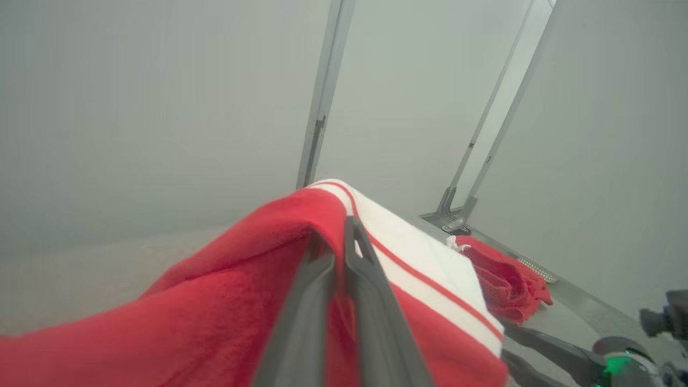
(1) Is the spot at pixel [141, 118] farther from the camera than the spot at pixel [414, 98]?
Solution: no
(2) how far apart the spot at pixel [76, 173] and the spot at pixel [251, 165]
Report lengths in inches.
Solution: 12.7
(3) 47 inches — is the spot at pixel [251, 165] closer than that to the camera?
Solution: yes
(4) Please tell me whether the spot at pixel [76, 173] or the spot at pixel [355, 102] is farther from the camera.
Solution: spot at pixel [355, 102]
